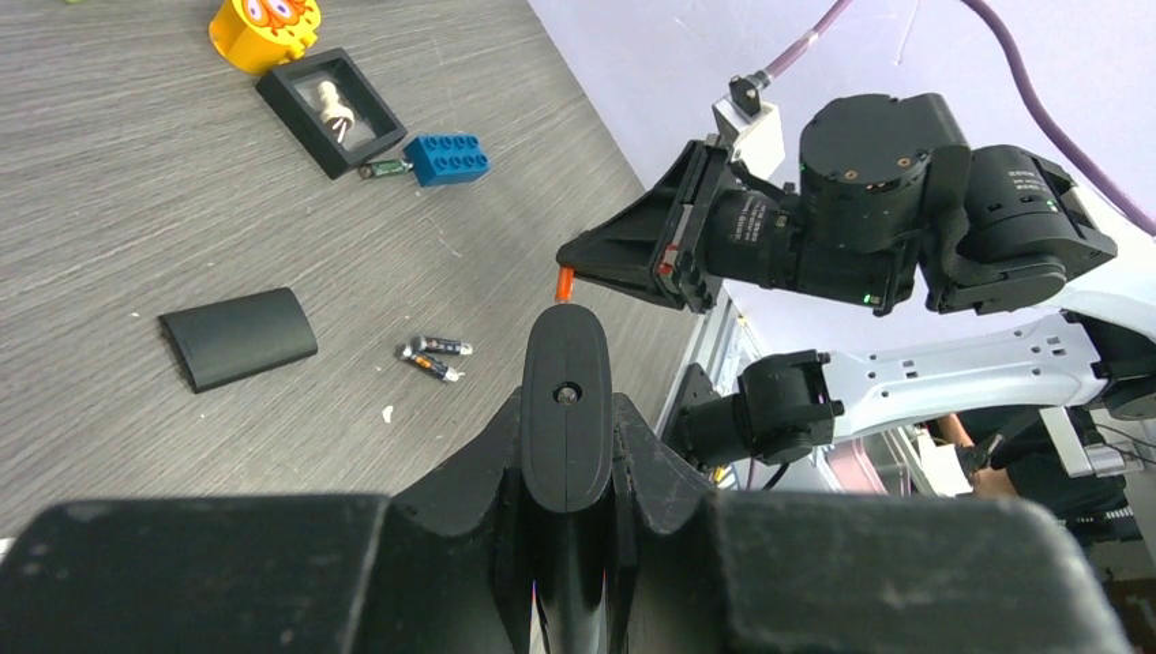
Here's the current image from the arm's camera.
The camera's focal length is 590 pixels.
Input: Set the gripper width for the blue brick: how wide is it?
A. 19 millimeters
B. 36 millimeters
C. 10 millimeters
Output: B
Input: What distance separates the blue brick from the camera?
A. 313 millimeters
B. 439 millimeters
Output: B
